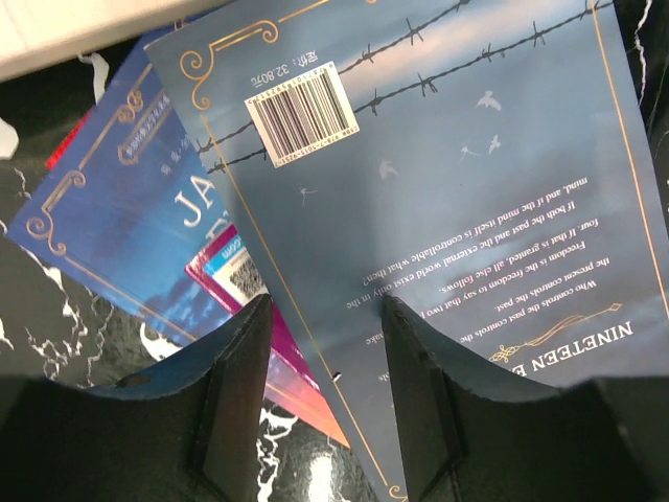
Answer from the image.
Checking: how far is the point at (231,358) from my camera right now?
=> 89 mm
Estimate depth: the point at (378,201).
=> 141 mm
The point at (524,53) is it farther from camera than the point at (54,169)?
=> nope
Range to the point at (117,146)?
=> 161 mm
how far away is the point at (216,264) from the point at (507,191)
=> 110 mm
Tell me the distance from the viewpoint to the point at (216,264).
=> 155 mm
At what distance from the camera does the point at (507,191) appear?
=> 145 mm
